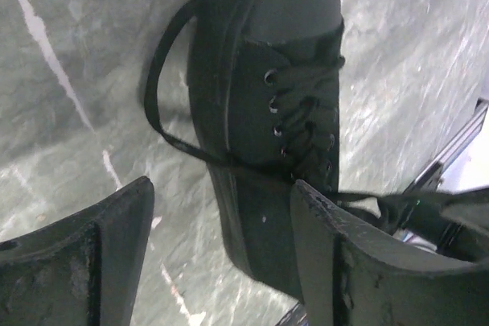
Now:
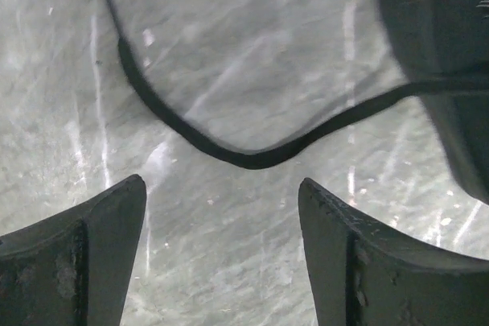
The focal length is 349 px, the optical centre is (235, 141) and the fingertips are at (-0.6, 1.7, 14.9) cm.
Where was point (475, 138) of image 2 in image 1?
[247, 217]
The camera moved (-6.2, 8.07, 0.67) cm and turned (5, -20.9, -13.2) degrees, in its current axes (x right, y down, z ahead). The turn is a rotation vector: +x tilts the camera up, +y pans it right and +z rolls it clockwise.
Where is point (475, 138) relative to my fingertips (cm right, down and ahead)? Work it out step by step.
Match in image 1: (247, 217)
Lens distortion: small
With the camera's turn undone = (247, 217) rotated by (-5, 20.9, 13.2) degrees = (359, 273)
Parallax in y = 273 − 138 = 135 px
Pixels from centre = 273 − 141 = 132 px
Depth = (focal length × move down − pixels from centre × move ahead) ÷ parallax = (349 × 8.07 − 132 × 0.67) ÷ 135 = (2816.43 − 88.44) ÷ 135 = 2727.99 ÷ 135 = 20.2 cm
Right of the camera ≈ 14.1 cm
Down from the camera ≈ -0.2 cm
Offset = (right, down, depth) − fingertips = (14.1, -0.2, 20.2) − (-0.6, 1.7, 14.9) = (14.7, -1.9, 5.3) cm
Would the fingertips close on that exact spot? no
